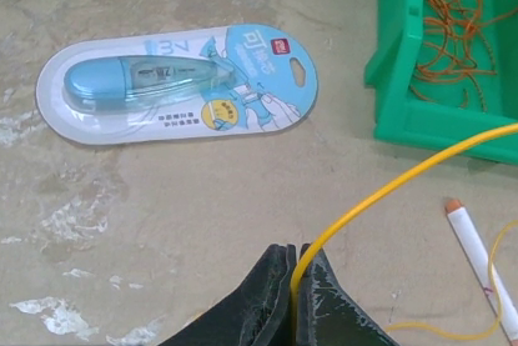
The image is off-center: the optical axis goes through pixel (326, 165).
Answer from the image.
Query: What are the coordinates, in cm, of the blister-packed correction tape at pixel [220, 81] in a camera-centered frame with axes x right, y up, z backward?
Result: (-6.6, 5.2, -33.4)
